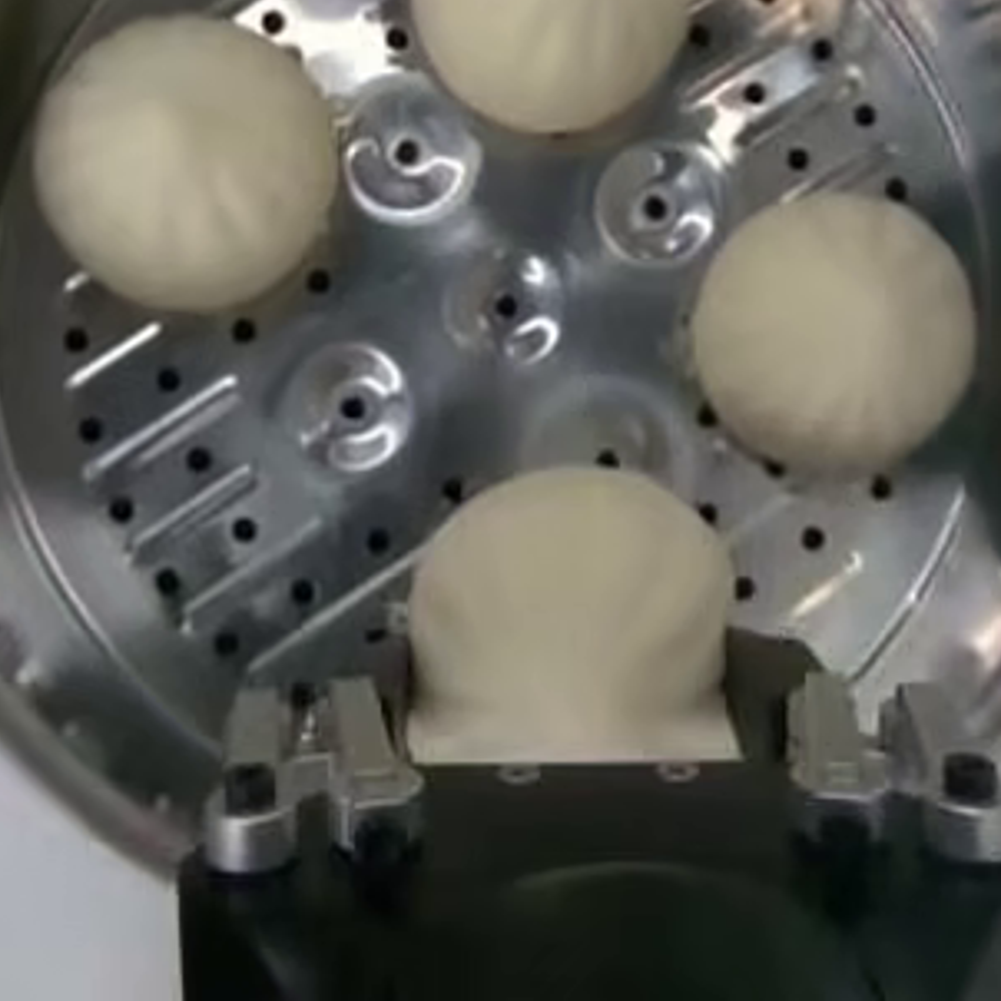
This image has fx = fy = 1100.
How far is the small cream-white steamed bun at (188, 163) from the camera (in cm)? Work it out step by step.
True span ≈ 7.3 cm
Opposite edges: (80, 55), (291, 266)
Apparent span = √((291 − 80)² + (266 − 55)²) = 298 px
Depth = focal length × true span / apparent span = 1100 × 7.3 / 298 = 26.9 cm
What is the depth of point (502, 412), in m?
0.301
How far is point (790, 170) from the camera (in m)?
0.298
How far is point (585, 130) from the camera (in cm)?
30.3
